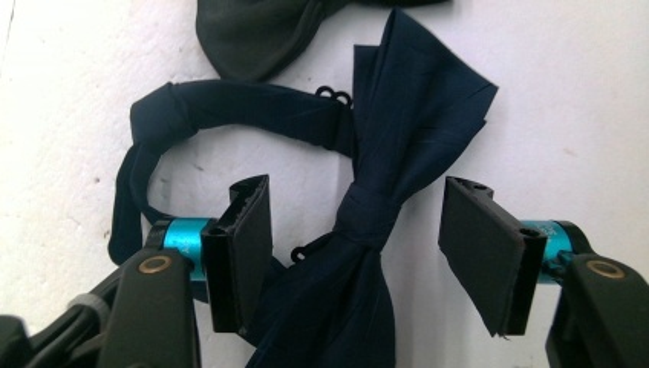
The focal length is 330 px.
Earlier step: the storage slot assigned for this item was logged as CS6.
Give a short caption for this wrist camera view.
Gripper open over a bow tie
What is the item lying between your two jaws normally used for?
Wearing around the neck with formal clothes
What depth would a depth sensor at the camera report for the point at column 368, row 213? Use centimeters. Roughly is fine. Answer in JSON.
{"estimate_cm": 10}
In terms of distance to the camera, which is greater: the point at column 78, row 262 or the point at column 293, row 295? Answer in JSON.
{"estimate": "point at column 78, row 262"}
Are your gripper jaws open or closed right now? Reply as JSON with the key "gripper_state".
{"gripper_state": "open"}
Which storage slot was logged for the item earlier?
CS6
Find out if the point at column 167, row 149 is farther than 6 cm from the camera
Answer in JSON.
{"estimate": true}
